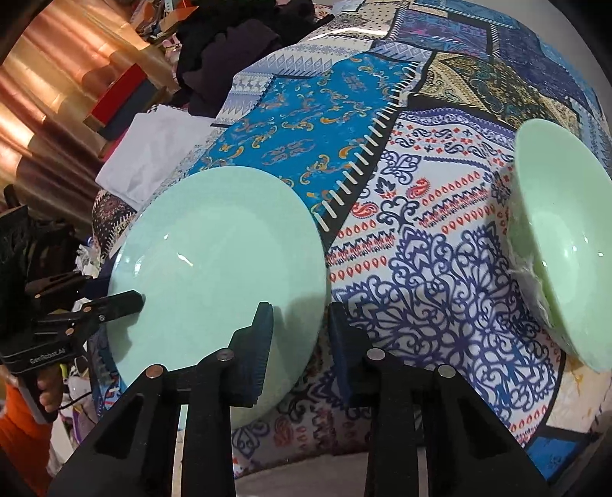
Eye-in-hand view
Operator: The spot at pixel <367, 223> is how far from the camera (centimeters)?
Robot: It's roughly 13.6 cm from the lens.
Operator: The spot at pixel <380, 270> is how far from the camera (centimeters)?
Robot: It's roughly 12.1 cm from the lens.
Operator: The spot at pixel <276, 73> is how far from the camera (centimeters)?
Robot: It's roughly 31.2 cm from the lens.
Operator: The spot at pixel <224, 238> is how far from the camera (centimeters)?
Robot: It's roughly 15.2 cm from the lens.
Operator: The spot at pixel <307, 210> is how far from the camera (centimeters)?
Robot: It's roughly 14.1 cm from the lens.
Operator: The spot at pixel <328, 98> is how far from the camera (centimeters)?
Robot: It's roughly 20.1 cm from the lens.
